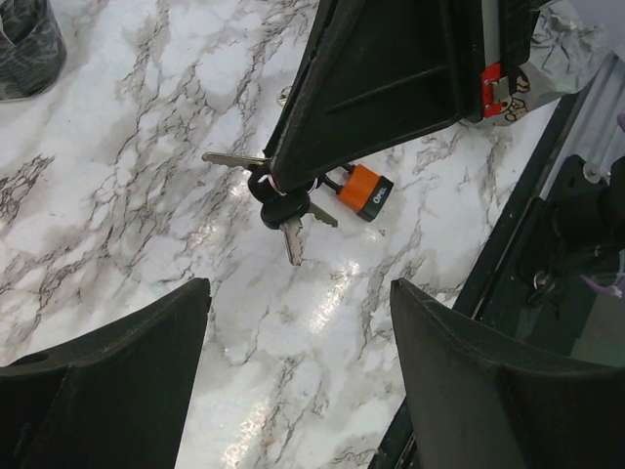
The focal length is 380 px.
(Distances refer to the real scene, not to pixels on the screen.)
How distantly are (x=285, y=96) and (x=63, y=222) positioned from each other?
0.232m

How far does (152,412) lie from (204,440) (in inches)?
9.54

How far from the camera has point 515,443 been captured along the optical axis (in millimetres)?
61

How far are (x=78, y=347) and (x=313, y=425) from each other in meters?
0.292

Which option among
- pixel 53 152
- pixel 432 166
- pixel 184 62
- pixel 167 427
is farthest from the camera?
pixel 432 166

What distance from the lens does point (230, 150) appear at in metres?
0.359

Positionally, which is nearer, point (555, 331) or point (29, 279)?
point (29, 279)

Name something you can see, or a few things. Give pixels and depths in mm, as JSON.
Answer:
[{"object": "key", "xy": [286, 218], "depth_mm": 155}]

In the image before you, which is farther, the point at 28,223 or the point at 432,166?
the point at 432,166

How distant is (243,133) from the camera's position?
1.203 feet

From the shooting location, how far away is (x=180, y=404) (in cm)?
11.8

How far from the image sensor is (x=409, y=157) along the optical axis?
1.385 feet

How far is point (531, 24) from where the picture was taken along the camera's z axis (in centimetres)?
13.0

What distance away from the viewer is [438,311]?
0.107 meters

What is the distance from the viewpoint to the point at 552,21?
34.5 centimetres

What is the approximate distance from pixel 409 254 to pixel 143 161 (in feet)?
0.887

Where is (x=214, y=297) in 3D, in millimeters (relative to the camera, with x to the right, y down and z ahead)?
(-87, 50, 329)

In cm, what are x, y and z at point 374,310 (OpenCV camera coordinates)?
(5.8, 6.9, 37.4)
